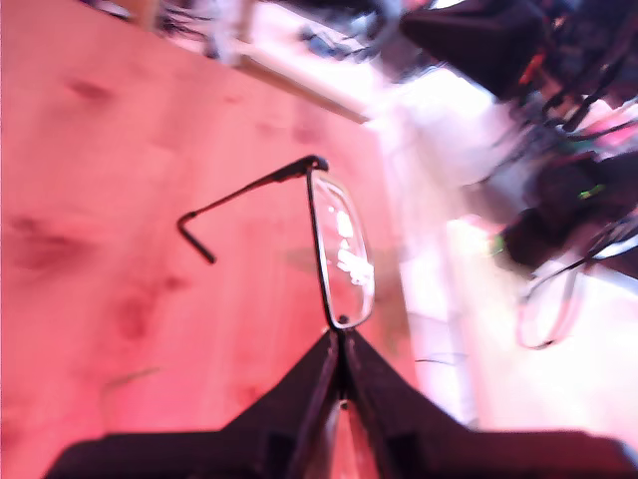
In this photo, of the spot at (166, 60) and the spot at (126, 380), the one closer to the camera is the spot at (126, 380).
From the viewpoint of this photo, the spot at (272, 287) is 38.7 centimetres away.
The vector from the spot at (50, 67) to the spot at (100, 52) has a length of 6.5 centimetres.
